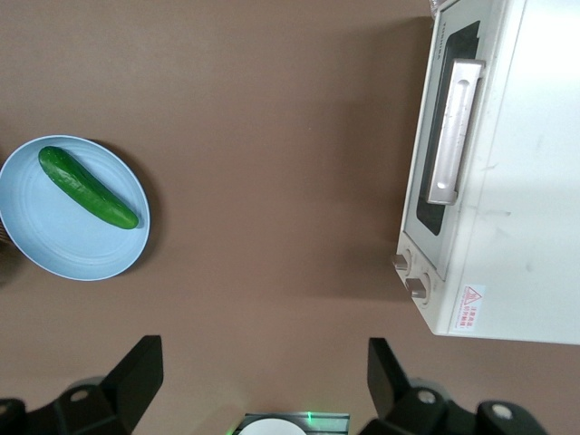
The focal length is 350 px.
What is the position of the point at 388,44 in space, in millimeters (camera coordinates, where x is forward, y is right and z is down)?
(473, 128, -237)

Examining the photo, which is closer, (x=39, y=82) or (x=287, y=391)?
(x=39, y=82)

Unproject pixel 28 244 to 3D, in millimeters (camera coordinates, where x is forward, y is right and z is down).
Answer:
(533, -410, 40)

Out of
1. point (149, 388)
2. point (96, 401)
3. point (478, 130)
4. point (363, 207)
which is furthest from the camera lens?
point (363, 207)

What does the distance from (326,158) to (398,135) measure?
0.109 metres

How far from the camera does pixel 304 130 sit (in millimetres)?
507

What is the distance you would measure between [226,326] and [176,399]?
19.0 centimetres

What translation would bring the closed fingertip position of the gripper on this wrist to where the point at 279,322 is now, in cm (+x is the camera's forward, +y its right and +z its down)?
(44.7, -1.5, 12.6)

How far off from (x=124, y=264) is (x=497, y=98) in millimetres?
538

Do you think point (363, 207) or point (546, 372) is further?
point (546, 372)

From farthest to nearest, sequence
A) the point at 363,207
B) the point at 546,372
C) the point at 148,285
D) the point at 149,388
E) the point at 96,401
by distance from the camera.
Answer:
1. the point at 546,372
2. the point at 148,285
3. the point at 363,207
4. the point at 149,388
5. the point at 96,401

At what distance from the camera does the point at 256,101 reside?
0.495 meters

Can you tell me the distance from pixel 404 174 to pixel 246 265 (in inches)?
11.28

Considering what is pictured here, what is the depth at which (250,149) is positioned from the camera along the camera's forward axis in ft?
1.690

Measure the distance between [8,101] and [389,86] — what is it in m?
0.541

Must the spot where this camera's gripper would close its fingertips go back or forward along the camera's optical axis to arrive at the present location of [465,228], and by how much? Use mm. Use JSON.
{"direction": "forward", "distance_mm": 177}

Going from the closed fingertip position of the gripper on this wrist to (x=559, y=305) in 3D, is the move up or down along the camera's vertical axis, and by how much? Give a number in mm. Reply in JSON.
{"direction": "down", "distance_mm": 36}

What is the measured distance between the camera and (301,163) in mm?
521

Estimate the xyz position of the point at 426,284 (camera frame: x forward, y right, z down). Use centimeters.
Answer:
(39.7, 15.1, 7.5)

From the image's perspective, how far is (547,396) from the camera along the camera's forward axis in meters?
0.647

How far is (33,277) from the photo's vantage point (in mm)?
577

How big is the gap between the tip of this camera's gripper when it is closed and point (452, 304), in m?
0.267

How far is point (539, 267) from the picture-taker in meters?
0.341

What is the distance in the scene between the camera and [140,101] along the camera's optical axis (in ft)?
1.623

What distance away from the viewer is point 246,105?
0.497 metres

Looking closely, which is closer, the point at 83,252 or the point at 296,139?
the point at 296,139

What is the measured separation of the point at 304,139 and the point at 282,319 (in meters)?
0.305
